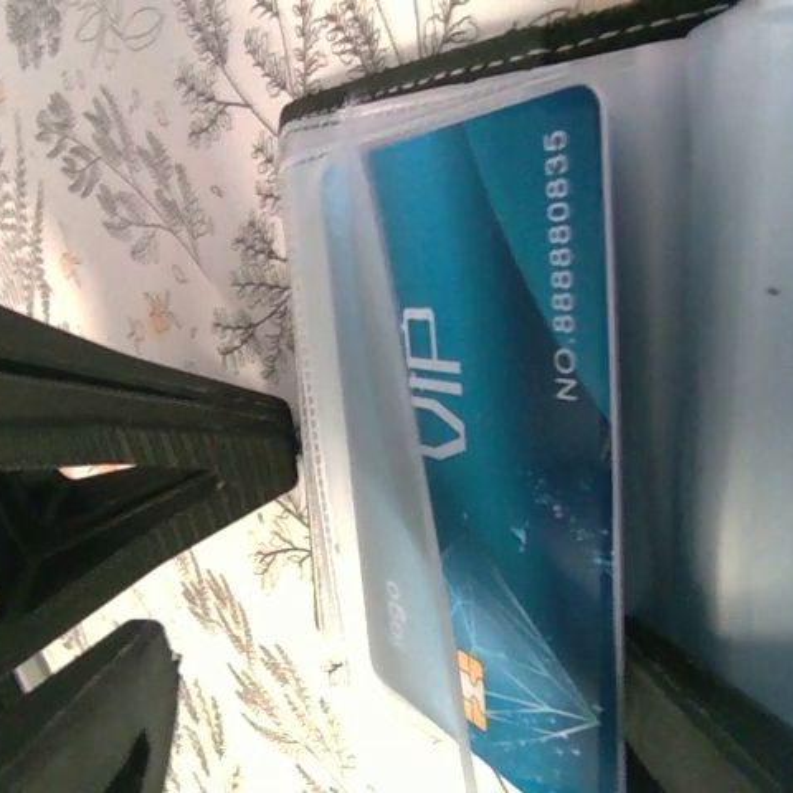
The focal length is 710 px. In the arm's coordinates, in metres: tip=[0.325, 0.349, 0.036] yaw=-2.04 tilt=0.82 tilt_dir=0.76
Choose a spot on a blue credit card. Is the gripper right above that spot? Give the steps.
Blue credit card: pixel (491, 185)
Going straight down, the gripper lands at: (451, 621)
Gap right in the image ≈ 0.011 m
Gap up in the image ≈ 0.060 m
Image right, in the arm's axes = (cos(yaw), sin(yaw)) = (cos(-2.04), sin(-2.04)) = (-0.452, -0.892)
Image up, in the arm's axes = (-sin(yaw), cos(yaw)) = (0.892, -0.452)
Move = gap right × image right + gap up × image up = 0.011 × (-0.452, -0.892) + 0.060 × (0.892, -0.452) = (0.049, -0.037) m
New position = tip + move = (0.325, 0.349) + (0.049, -0.037) = (0.374, 0.312) m
Distance to move = √(0.049² + (-0.037)²) = 0.061 m
Lined up (within 0.02 m)? 0.061 ≥ 0.02, so no
